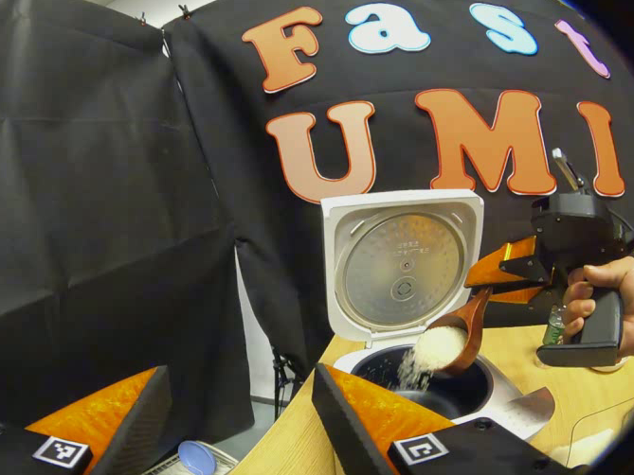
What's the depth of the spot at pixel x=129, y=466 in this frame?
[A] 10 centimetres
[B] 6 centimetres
B
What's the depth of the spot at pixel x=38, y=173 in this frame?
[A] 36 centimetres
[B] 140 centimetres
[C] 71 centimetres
A
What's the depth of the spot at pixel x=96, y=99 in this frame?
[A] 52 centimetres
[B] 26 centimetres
A
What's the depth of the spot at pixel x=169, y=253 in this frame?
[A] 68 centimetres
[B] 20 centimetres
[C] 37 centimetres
A
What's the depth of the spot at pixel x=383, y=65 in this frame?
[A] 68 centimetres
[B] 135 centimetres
A
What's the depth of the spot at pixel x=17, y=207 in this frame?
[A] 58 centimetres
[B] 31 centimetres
B
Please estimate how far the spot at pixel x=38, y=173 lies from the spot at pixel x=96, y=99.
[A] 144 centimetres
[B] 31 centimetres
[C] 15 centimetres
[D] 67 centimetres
B
